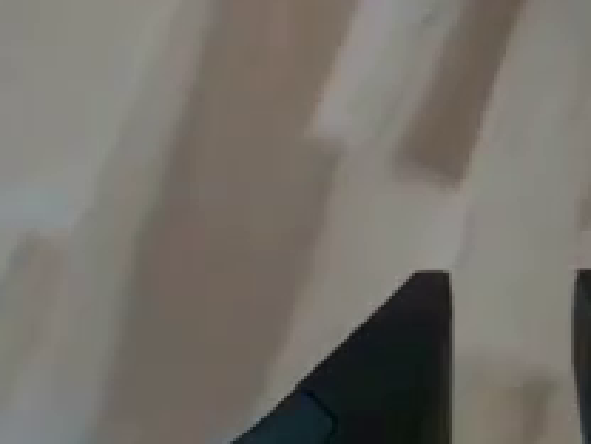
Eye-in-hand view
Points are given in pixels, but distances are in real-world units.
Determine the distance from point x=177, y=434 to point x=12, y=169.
distance from point x=177, y=434 to point x=12, y=169 is roughly 7.6 cm

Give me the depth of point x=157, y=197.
From the viewpoint of this photo, point x=157, y=197 is 23.9 cm away.

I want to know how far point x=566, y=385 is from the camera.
Point x=566, y=385 is at a depth of 25.1 cm.

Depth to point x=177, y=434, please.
The camera sees point x=177, y=434 at a depth of 23.8 cm.

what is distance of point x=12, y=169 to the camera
The range from the camera to point x=12, y=169 is 23.5 cm.

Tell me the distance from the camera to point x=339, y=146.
The distance between the lens and point x=339, y=146 is 24.5 cm.

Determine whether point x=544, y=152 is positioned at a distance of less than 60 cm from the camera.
Yes

